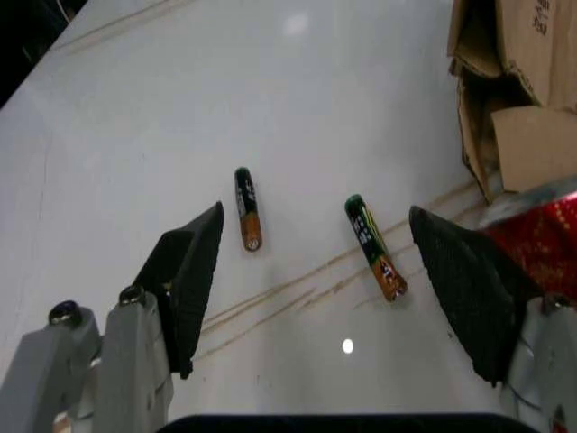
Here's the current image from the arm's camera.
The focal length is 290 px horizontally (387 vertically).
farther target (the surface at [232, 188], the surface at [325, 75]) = surface at [325, 75]
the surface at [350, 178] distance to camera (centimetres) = 15
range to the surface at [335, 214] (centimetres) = 15
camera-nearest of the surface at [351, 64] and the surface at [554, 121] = surface at [554, 121]
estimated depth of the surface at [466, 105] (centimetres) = 12
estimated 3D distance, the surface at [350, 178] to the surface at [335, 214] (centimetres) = 2
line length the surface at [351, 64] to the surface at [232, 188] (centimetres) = 10
